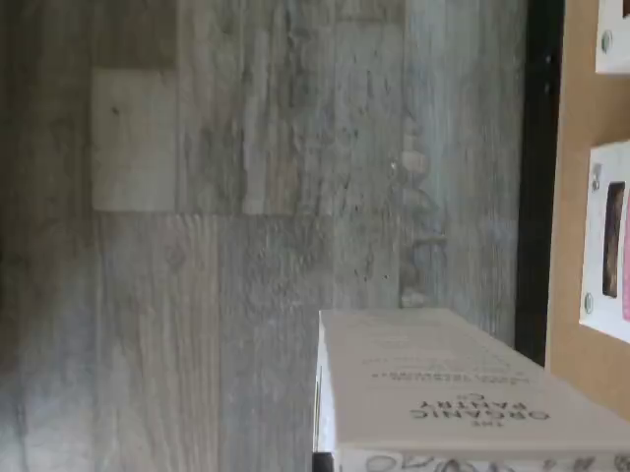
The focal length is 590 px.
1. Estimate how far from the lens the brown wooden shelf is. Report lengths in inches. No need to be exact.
16 in
